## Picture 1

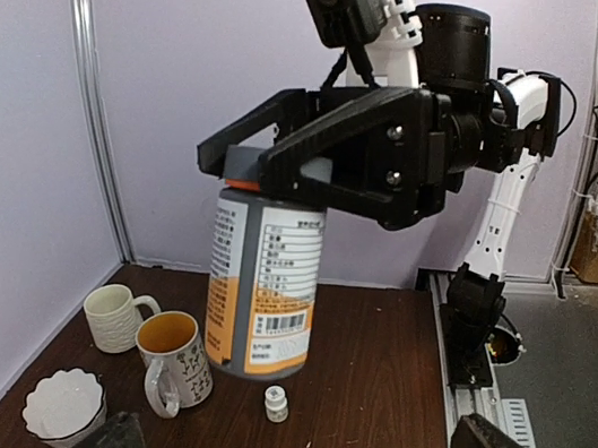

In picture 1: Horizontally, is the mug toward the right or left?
left
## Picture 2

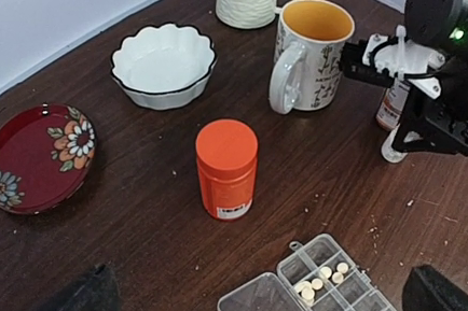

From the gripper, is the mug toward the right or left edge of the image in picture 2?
right
